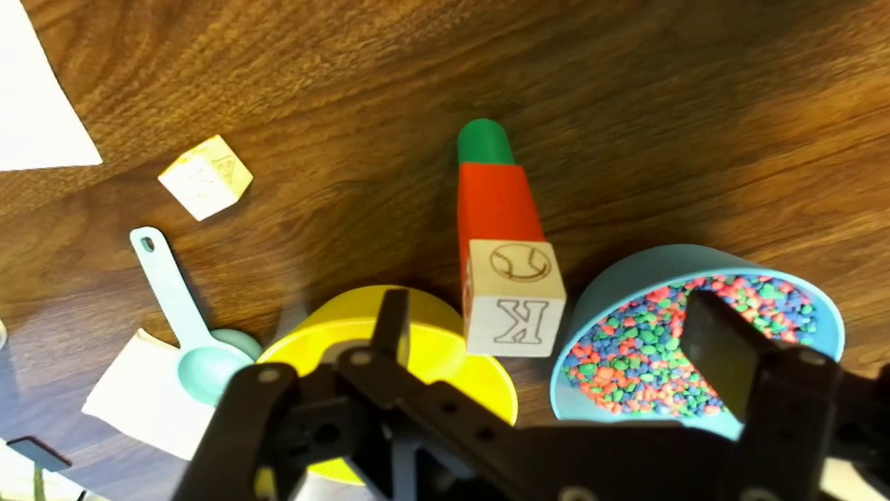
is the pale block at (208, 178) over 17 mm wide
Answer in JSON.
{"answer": true}
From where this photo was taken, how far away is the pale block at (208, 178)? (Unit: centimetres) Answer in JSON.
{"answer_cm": 27.2}
